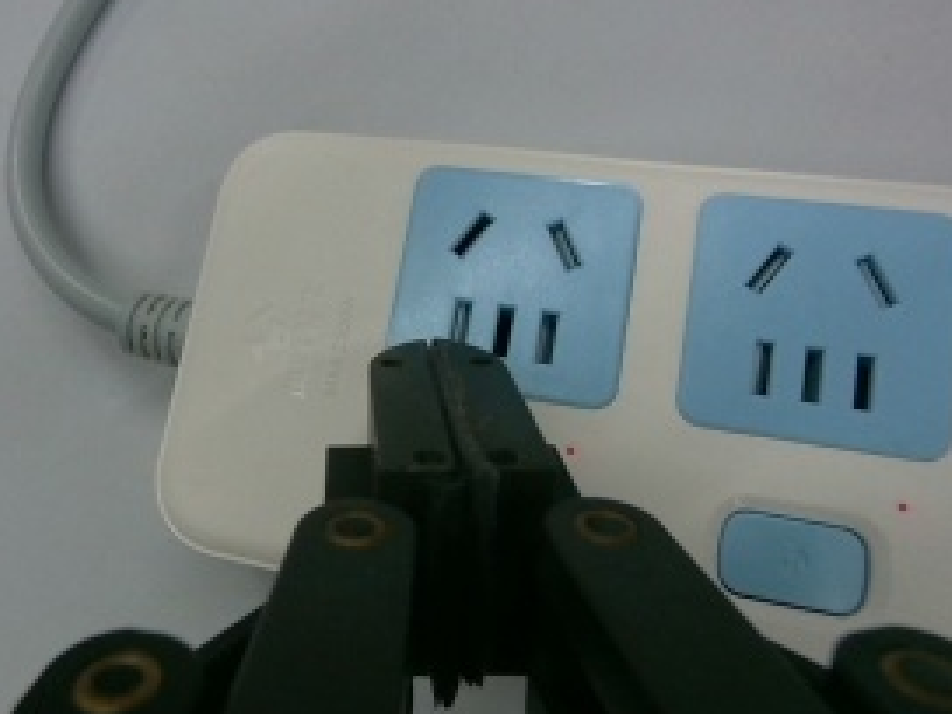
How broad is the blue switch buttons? 11mm
